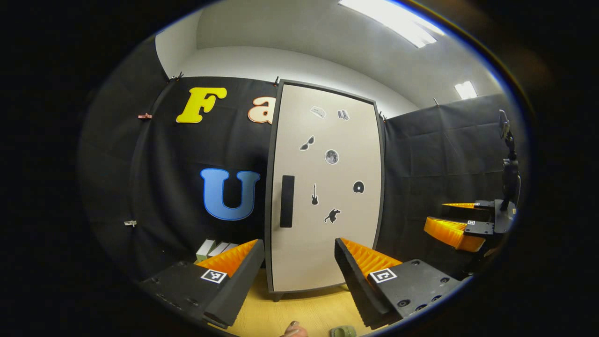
Between the spot at pixel [205, 112] and the spot at pixel [354, 76], the greater distance from the camera belongs to the spot at pixel [354, 76].
Between the spot at pixel [320, 61] and the spot at pixel [289, 251], the greater distance from the camera belongs to the spot at pixel [320, 61].
Between the spot at pixel [317, 63] and the spot at pixel [231, 230], the greater distance from the camera belongs to the spot at pixel [317, 63].
The distance from the spot at pixel [317, 63] to the spot at pixel [289, 251] is 1.952 m.
